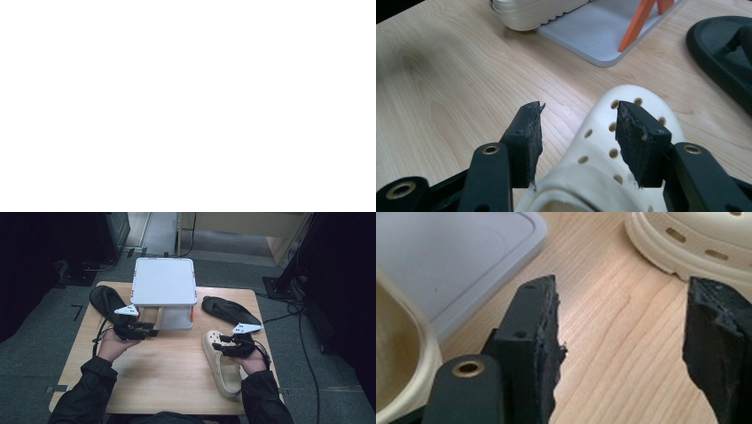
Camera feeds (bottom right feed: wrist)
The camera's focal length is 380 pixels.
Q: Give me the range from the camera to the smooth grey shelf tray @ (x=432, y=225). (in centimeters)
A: 27.0 cm
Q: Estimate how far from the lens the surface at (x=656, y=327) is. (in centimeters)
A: 28.0 cm
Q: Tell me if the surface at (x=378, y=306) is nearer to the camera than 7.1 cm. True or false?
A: false
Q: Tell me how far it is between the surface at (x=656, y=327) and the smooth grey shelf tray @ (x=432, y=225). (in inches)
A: 7.1 in
